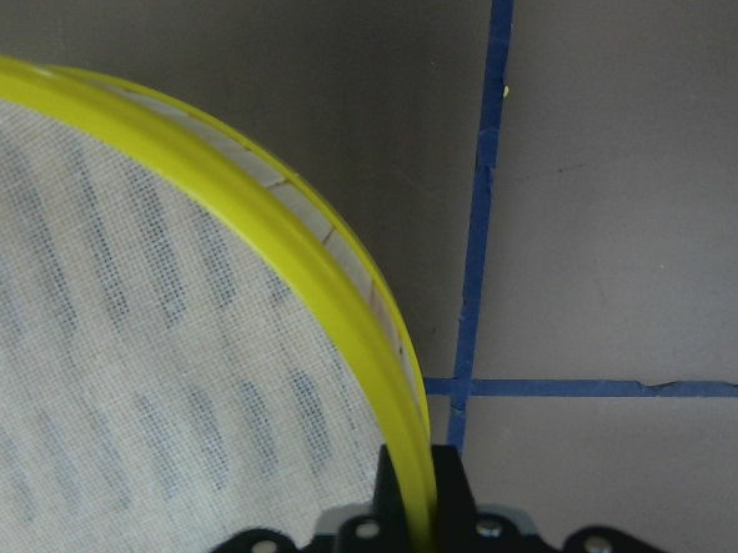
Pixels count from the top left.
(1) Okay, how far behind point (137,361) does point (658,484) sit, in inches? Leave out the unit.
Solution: 7.6
